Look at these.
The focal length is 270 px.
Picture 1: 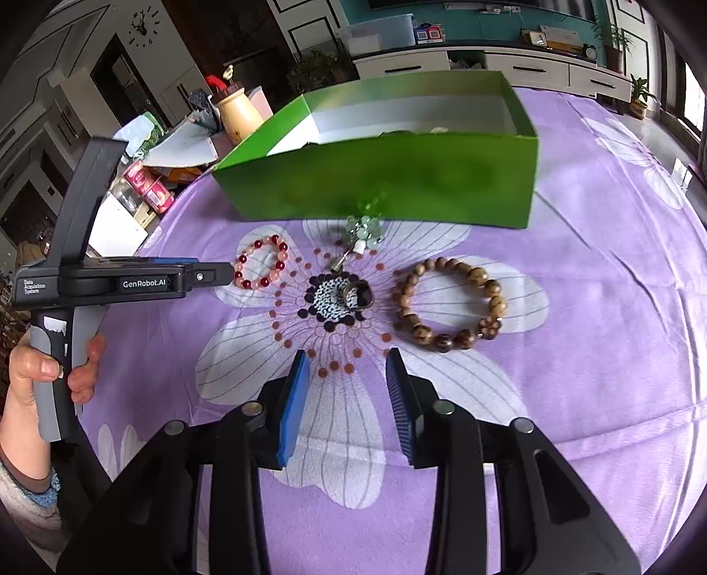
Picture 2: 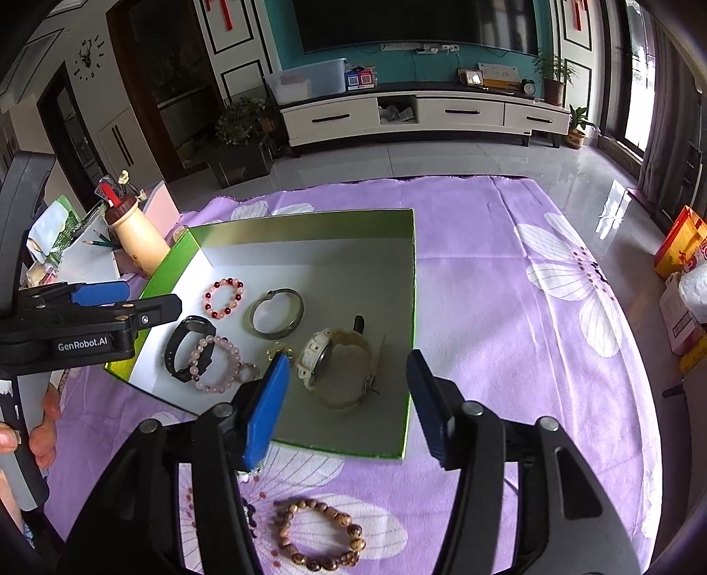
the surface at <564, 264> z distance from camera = 255 millimeters
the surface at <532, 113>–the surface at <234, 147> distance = 2032 millimeters
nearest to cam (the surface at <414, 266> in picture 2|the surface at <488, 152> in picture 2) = the surface at <414, 266> in picture 2
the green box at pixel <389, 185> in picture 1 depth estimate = 181 millimeters
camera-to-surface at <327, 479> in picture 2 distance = 169 millimeters
